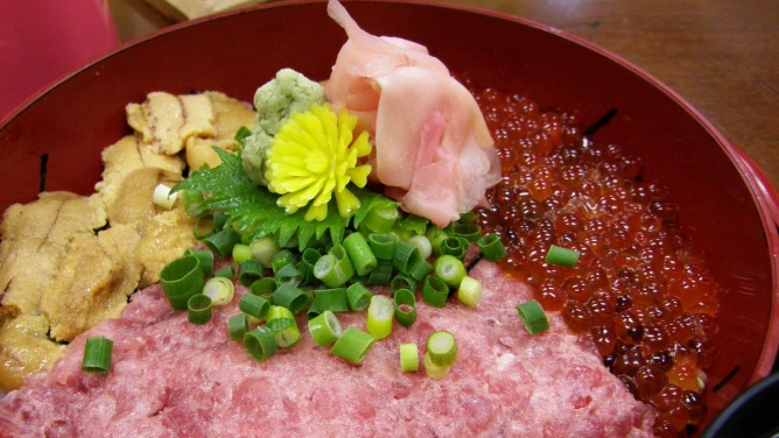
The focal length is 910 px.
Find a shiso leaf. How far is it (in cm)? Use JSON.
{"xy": [264, 206], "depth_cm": 22.4}
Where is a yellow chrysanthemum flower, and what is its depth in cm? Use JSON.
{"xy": [317, 162], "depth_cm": 21.1}
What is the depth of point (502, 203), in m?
0.235
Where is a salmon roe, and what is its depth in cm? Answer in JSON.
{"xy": [613, 256], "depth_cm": 22.3}
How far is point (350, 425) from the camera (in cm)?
18.9
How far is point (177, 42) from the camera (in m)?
0.262
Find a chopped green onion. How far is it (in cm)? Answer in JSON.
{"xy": [182, 281], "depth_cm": 21.0}
